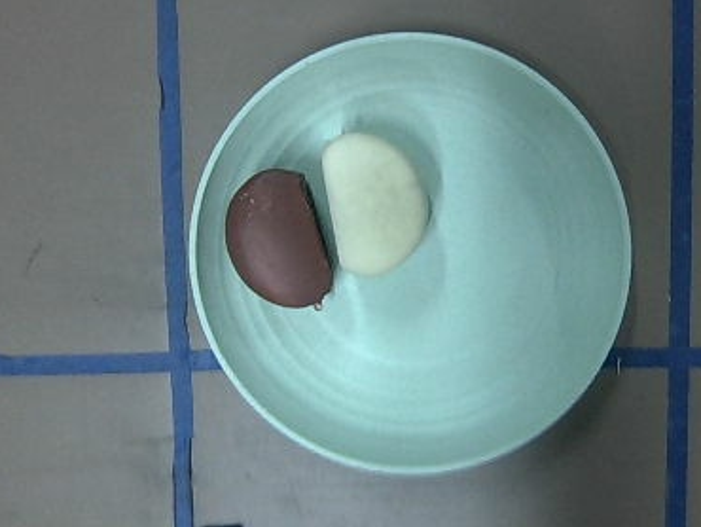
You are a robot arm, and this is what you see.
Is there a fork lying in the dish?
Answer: No, there is no fork in the dish.
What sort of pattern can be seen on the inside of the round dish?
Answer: It has faint circular rings running around its inside.
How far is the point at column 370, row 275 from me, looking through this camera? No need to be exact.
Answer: roughly 39cm
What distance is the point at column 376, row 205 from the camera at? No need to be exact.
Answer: roughly 38cm
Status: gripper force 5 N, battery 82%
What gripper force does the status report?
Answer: 5 N
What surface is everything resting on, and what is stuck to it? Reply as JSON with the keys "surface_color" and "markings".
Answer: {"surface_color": "grey", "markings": "blue tape lines"}
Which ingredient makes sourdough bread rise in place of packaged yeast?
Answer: A sourdough starter
